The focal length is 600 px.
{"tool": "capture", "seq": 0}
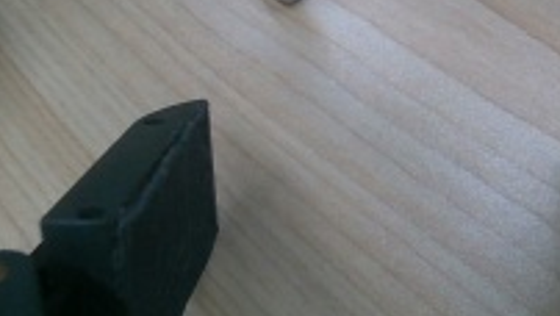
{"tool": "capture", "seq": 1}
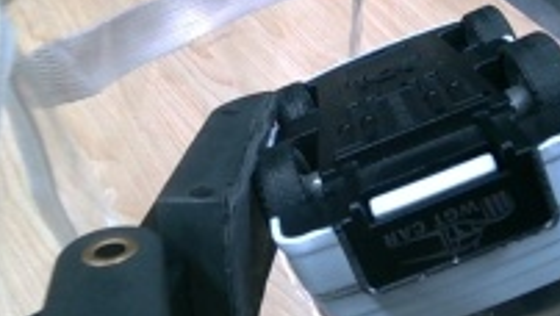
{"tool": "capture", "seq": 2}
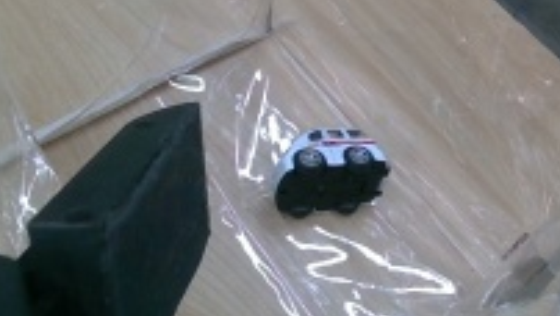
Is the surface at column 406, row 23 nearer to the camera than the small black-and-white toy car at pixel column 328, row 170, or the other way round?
The small black-and-white toy car at pixel column 328, row 170, I think.
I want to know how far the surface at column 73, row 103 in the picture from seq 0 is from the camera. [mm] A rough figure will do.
Roughly 123mm from the viewpoint.
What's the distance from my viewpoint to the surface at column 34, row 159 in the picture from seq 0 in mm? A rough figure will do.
Maybe 119mm.
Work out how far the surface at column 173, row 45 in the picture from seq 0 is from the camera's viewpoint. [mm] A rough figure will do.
It's 126mm away.
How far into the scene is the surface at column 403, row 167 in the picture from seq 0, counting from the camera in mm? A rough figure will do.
That's 109mm.
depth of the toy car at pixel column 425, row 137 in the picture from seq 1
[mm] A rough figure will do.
The toy car at pixel column 425, row 137 in the picture from seq 1 sits about 74mm away.
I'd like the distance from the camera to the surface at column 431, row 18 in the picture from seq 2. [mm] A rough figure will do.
Its depth is about 454mm.
